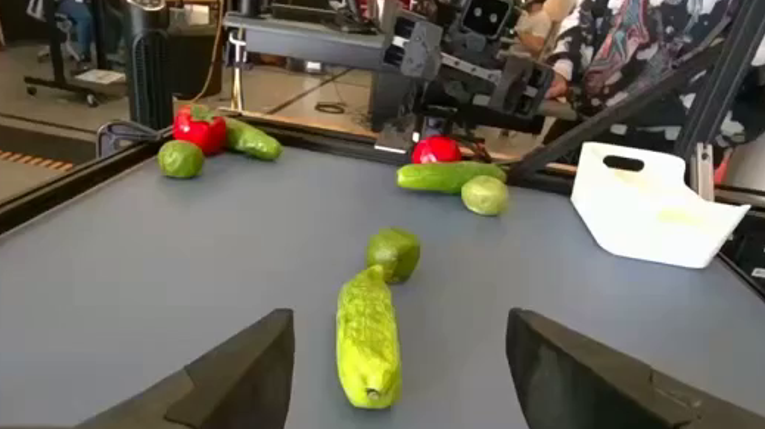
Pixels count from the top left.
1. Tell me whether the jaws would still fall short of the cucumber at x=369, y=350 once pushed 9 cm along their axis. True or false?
True.
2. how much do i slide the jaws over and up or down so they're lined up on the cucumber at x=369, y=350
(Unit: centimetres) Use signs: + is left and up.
(0, -10)
